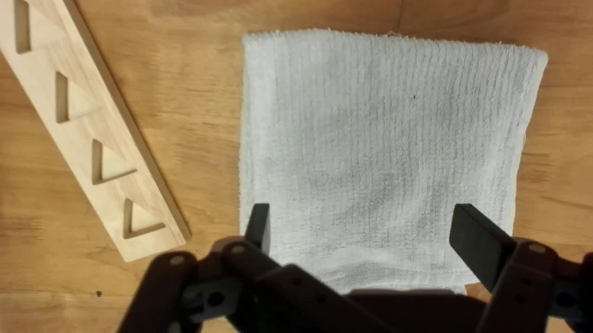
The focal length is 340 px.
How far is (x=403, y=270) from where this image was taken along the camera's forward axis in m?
0.285

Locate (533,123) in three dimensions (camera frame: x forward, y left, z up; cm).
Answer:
(25.5, -17.6, 3.4)

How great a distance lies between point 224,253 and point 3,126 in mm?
240

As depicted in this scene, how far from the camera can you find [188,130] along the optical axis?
253 millimetres

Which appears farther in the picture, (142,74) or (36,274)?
(36,274)

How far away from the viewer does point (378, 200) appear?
0.855 feet

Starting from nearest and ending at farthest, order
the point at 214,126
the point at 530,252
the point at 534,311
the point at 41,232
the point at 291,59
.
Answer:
the point at 534,311 → the point at 530,252 → the point at 291,59 → the point at 214,126 → the point at 41,232

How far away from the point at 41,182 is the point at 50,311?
0.412ft

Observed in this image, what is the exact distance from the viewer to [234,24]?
0.230m

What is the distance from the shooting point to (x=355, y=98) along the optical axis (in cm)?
23.7

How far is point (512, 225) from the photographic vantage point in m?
0.270

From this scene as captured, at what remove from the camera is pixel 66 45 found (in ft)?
0.719

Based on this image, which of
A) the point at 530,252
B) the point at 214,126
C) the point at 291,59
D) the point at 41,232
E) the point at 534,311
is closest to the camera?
the point at 534,311

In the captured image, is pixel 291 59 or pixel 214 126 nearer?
pixel 291 59

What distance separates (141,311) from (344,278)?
22.4cm

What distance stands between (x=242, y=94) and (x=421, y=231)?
17.4 centimetres

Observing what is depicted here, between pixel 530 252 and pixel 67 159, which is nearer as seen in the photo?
pixel 530 252

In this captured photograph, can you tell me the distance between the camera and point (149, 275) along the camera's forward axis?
10.0 centimetres

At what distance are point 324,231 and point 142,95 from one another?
6.65 inches

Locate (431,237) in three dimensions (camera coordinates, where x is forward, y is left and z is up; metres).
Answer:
(0.271, -0.106, -0.055)

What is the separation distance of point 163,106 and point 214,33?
2.53 inches

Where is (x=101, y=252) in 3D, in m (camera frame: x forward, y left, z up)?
(0.285, 0.165, -0.070)

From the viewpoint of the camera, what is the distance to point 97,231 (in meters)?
0.278
